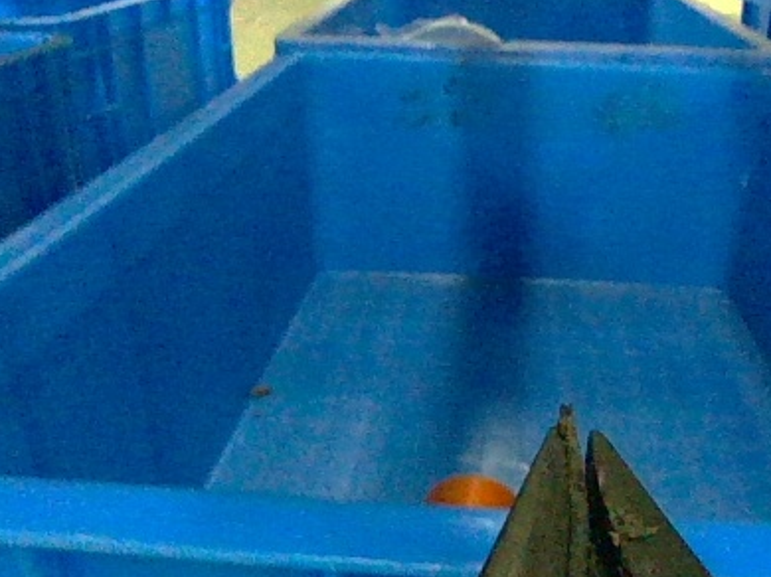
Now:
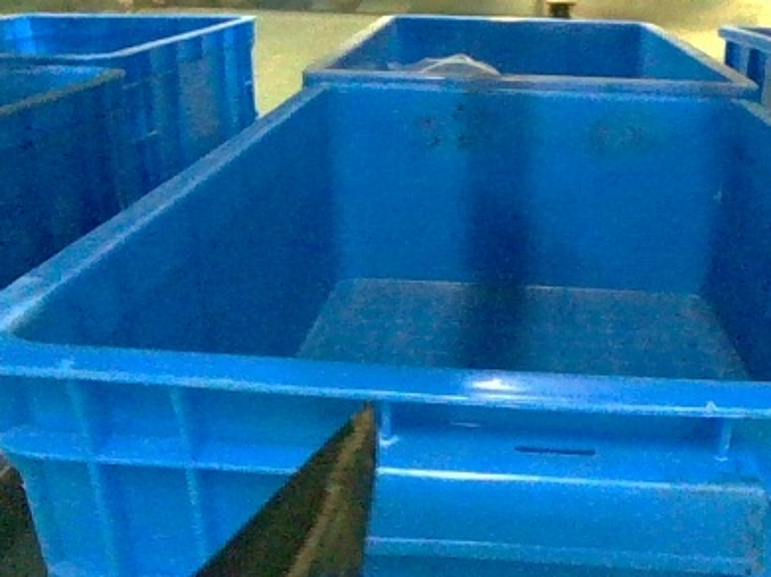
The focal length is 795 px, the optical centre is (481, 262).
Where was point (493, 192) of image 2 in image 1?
[490, 175]
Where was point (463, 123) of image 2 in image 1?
[456, 98]
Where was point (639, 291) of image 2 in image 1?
[653, 284]
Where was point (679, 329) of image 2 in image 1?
[698, 329]
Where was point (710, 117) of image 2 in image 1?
[737, 92]
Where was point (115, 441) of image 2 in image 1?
out of view
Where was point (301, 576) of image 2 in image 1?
on the gripper
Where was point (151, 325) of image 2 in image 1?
[58, 375]
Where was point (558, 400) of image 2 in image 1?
hidden
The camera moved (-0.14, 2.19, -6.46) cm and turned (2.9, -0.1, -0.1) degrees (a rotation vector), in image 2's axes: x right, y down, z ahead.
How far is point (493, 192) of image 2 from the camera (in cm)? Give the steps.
Match in image 1: (490, 175)
Lens distortion: small
With the camera's turn undone = (490, 175) rotated by (-2.9, 0.1, 0.1) degrees = (491, 216)
Parallax in y = 216 - 192 = 24 px
Pixels from centre = 216 - 262 = -46 px
Depth = (focal length · move down - pixels from centre · move ahead) / parallax = (795 · 2.19 - (-46) · (-6.46)) / 24 = (1741.05 - 297.16) / 24 = 1443.89 / 24 = 60.2 cm
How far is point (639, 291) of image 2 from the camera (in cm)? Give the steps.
Match in image 1: (653, 284)
Lens distortion: small
With the camera's turn undone = (653, 284) rotated by (-2.9, 0.1, 0.1) degrees = (655, 325)
Parallax in y = 325 - 291 = 34 px
Pixels from centre = 325 - 262 = 63 px
Depth = (focal length · move down - pixels from centre · move ahead) / parallax = (795 · 2.19 - 63 · (-6.46)) / 34 = (1741.05 - (-406.98)) / 34 = 2148.03 / 34 = 63.2 cm
